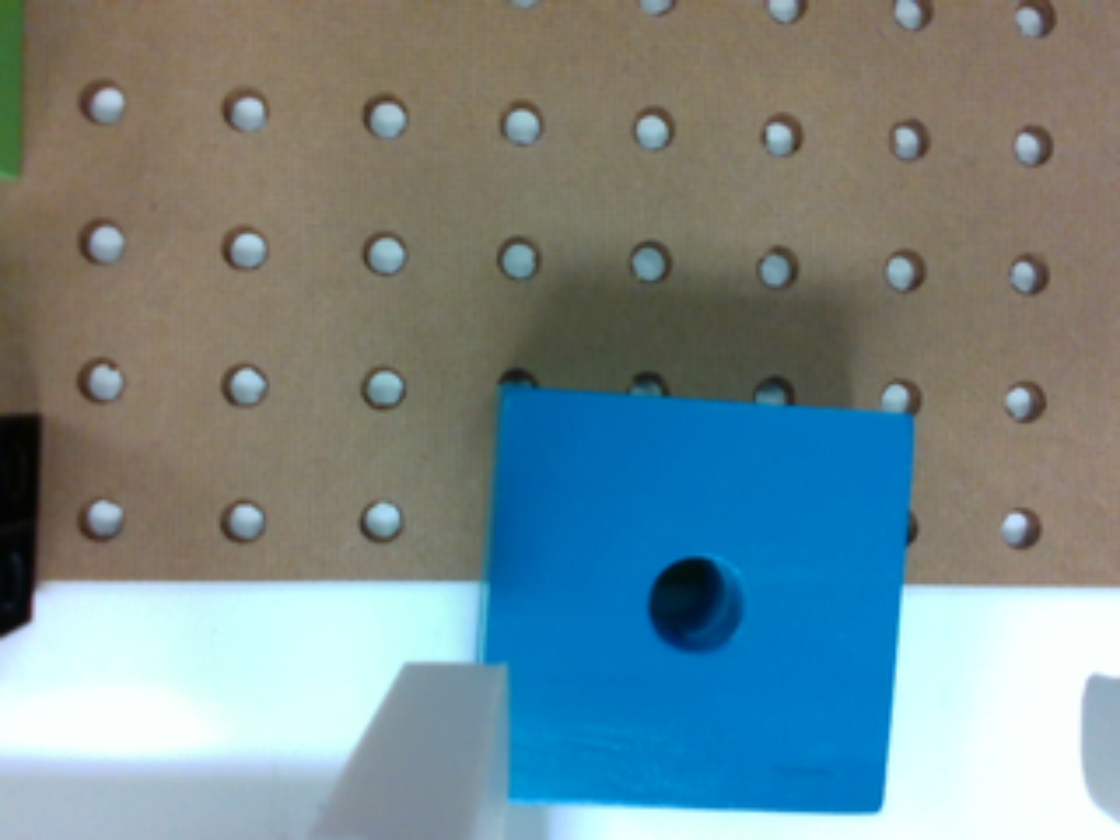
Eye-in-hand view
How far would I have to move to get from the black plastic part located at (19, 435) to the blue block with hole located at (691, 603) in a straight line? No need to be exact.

0.12 meters

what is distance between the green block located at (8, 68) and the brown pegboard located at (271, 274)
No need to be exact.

0.06 meters

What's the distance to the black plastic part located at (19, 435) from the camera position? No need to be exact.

0.19 meters

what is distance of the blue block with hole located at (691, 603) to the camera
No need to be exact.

0.20 meters

